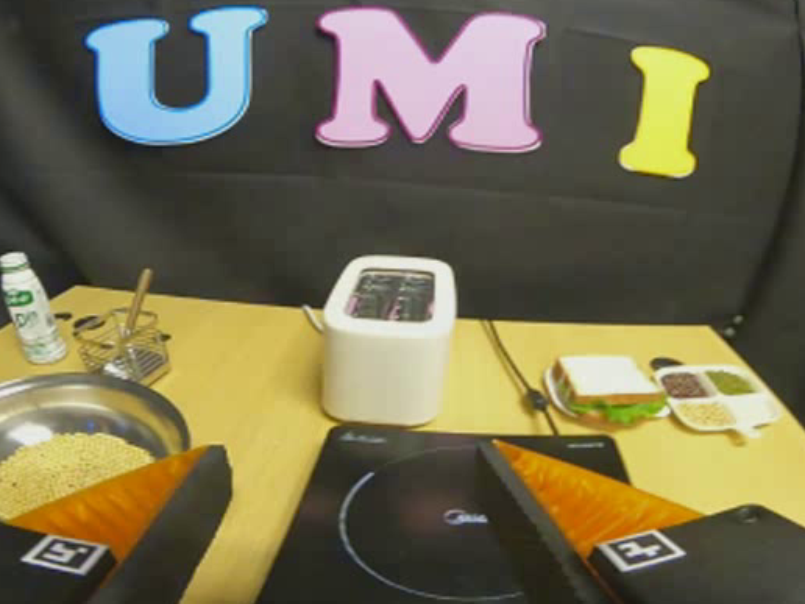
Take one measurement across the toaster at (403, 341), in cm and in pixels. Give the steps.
True size ≈ 11.2 cm
Edge pixels: (325, 335), (450, 345)
Size in the image = √((450 - 325)² + (345 - 335)²) = 125 px
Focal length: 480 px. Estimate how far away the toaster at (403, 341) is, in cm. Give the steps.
Depth = focal length · true size / size in the image = 480 · 11.2 / 125 = 43.0 cm
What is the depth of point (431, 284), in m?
0.522
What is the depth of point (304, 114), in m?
0.715
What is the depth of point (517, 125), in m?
0.672
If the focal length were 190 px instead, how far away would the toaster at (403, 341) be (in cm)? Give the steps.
Depth = focal length · true size / size in the image = 190 · 11.2 / 125 = 17.0 cm
